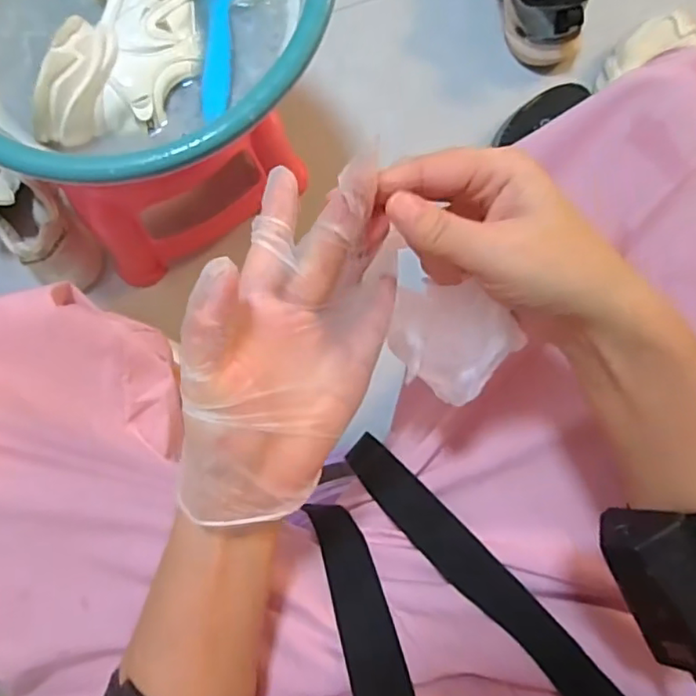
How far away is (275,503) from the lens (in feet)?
0.905

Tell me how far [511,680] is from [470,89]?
0.725 metres

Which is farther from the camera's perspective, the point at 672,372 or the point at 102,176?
the point at 102,176

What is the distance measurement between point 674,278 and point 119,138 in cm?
43.4

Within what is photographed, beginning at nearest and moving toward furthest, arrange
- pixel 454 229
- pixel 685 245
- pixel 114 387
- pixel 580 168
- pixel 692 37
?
1. pixel 454 229
2. pixel 685 245
3. pixel 580 168
4. pixel 114 387
5. pixel 692 37

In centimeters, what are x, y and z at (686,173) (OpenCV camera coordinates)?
(17.7, -9.5, 34.2)

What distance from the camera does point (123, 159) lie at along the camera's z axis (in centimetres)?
41.2

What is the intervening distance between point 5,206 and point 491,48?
27.28 inches

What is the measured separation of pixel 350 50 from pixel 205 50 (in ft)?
1.268

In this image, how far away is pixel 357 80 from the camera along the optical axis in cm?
83.5

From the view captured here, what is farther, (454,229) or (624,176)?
(624,176)

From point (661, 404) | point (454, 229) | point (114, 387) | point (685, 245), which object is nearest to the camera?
point (454, 229)

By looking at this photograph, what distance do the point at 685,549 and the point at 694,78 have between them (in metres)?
0.247

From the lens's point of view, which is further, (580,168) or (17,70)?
(17,70)

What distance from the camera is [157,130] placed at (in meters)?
0.497

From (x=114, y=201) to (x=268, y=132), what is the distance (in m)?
0.198

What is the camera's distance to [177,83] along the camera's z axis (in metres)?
0.501

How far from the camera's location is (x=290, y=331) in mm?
278

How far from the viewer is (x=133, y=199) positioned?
2.006 feet

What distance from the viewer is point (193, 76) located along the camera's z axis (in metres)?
0.507

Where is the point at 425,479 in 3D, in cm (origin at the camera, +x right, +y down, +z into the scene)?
(4.8, 8.8, 42.4)

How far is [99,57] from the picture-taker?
46.4 cm

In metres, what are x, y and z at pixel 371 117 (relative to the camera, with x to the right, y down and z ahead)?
(0.028, -0.331, 0.837)
